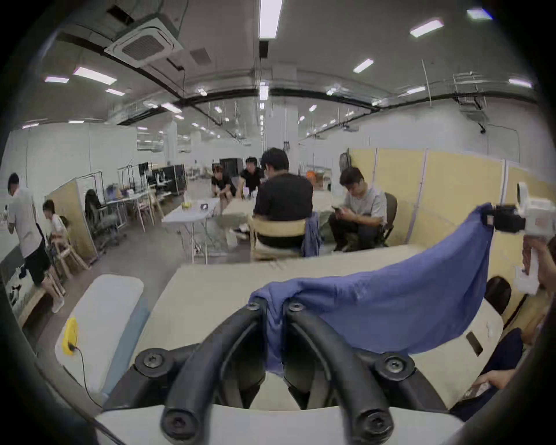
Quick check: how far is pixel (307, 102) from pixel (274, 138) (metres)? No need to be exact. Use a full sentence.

Between pixel (307, 102) and pixel (274, 138), the distance is 2.62 metres.

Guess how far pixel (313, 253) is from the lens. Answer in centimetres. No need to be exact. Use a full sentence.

Pixel (313, 253) has a depth from the camera of 116 centimetres.

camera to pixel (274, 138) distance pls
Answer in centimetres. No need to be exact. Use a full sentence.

In camera coordinates, pixel (274, 138) has a depth of 586 centimetres.

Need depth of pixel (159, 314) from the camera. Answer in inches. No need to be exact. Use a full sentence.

The estimated depth of pixel (159, 314) from the camera is 23 inches.

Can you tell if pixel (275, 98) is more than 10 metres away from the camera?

nope

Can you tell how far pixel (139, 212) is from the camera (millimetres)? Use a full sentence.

The depth of pixel (139, 212) is 2481 millimetres.

